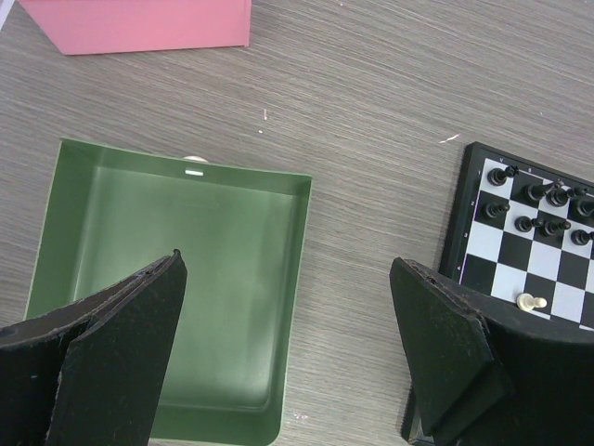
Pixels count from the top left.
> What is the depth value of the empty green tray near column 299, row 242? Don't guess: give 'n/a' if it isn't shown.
Depth: 295 mm.
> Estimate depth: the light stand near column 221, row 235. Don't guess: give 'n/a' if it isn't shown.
n/a
